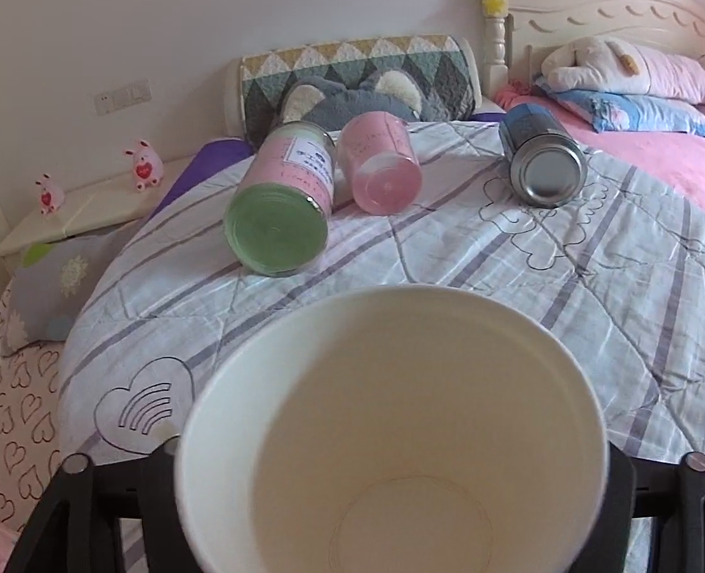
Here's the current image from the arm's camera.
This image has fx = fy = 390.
Please report the distance between the lens and the point at [489, 362]. Report lengths in meters. Reply in plain English. It's roughly 0.078 meters from the lens.
Tell me the distance between the camera and the point at [579, 10]. Report lengths in meters. Reply in plain English. The point at [579, 10] sits about 0.904 meters away.
How far is the point at [355, 209] from where the picture was taken in meters? Reply in plain English. It's 0.299 meters away.
Work out how far the point at [617, 153] is from the camera's viewpoint. Report lengths in meters. Reply in plain English. It's roughly 0.698 meters from the lens.
What distance is the point at [154, 249] from the camera at in meters? Reply in plain English. Estimated at 0.292 meters.
How far into the scene is the point at [594, 38], counting from the camera in meters? Reply in plain English. Looks like 0.870 meters.
What's the camera's distance to the point at [79, 92] in meters? Reply in plain English. Roughly 1.043 meters.
